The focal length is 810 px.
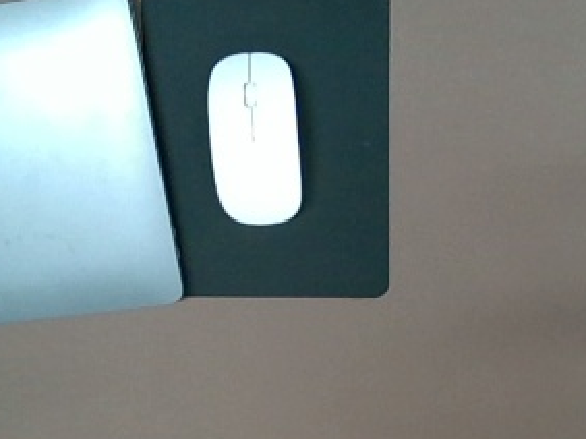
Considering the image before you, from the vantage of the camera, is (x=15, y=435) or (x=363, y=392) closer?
(x=363, y=392)

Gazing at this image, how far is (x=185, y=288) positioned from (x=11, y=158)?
0.146m

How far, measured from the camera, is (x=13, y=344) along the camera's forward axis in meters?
0.609

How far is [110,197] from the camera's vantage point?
57.1 cm

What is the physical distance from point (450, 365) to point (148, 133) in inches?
10.41

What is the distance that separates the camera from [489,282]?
21.78 inches

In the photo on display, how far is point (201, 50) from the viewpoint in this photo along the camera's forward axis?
55.5 cm

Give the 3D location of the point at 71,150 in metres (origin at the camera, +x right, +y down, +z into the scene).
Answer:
(-0.148, -0.045, 0.568)

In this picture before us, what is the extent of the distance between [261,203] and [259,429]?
0.559ft

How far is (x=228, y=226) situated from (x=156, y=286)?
0.067m

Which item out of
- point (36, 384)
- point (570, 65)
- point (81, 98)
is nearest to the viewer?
point (570, 65)

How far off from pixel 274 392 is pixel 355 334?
0.075 metres

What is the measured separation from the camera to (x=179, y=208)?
0.576 meters

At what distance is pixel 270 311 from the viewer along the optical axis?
579 millimetres

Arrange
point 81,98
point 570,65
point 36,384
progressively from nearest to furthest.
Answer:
point 570,65, point 81,98, point 36,384

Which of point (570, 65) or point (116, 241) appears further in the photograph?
point (116, 241)

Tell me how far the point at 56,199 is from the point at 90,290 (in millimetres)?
67

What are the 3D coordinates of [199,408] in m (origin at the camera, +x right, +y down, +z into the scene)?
(-0.069, 0.142, 0.598)

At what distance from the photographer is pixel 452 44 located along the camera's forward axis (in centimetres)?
53.3

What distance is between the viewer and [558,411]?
0.561 meters

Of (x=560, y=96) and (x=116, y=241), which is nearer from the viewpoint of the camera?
(x=560, y=96)

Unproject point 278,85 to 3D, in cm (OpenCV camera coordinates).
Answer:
(-0.8, -8.7, 54.5)

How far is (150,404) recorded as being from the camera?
60.3 cm
